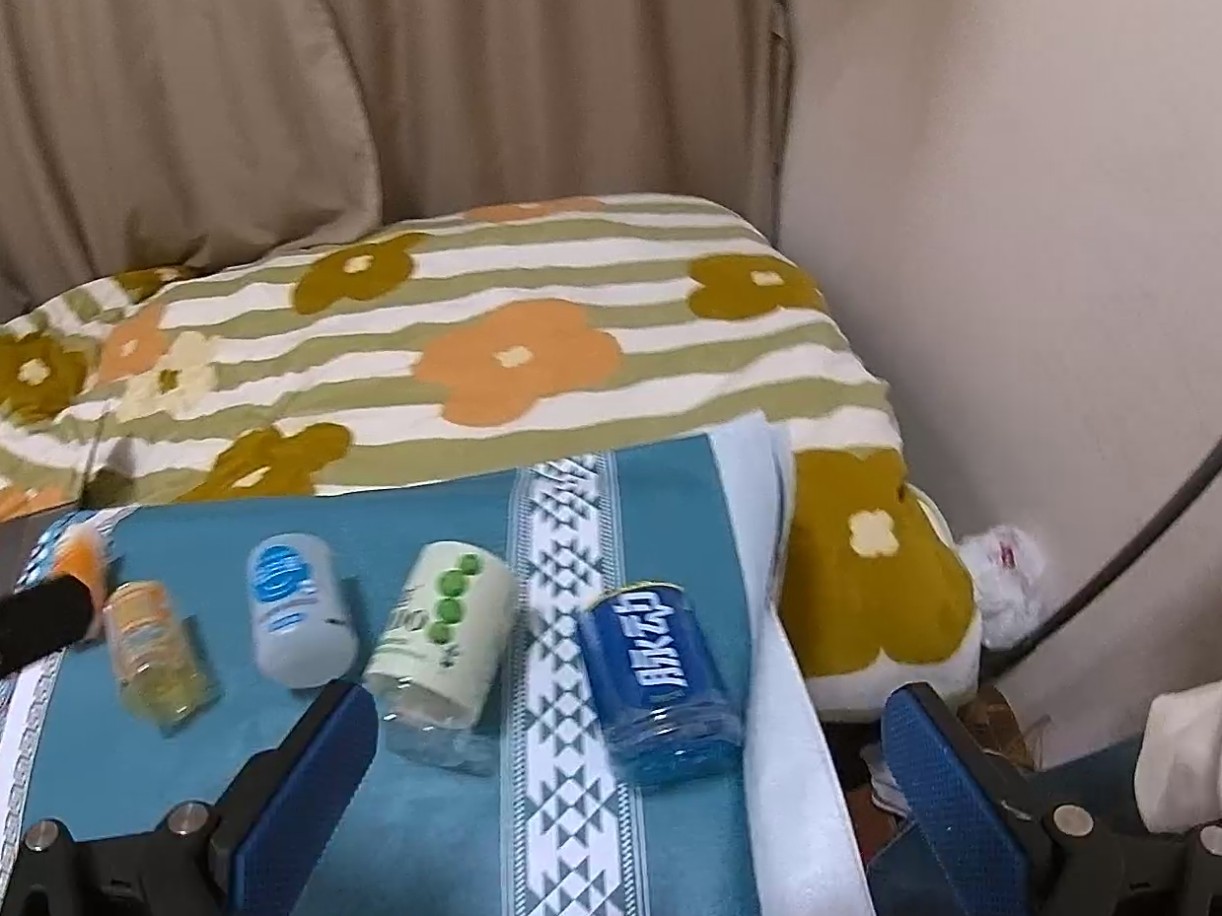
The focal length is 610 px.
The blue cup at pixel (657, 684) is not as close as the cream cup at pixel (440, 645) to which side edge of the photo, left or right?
left

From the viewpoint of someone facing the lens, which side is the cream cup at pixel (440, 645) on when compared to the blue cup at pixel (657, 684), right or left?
right

